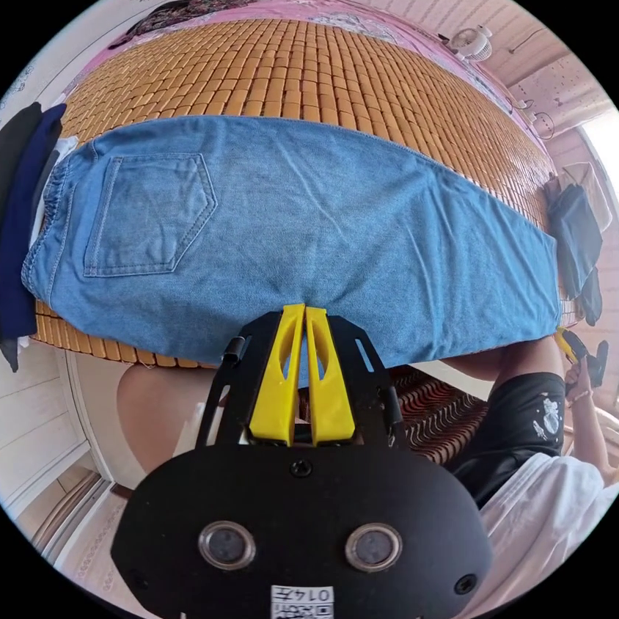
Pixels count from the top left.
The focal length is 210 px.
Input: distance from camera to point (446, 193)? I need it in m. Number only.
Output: 0.200
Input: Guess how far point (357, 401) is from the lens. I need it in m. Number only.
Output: 0.070
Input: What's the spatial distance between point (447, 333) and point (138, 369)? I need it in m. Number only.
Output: 0.328
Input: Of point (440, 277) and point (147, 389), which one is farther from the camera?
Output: point (440, 277)
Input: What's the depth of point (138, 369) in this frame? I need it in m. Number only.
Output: 0.163
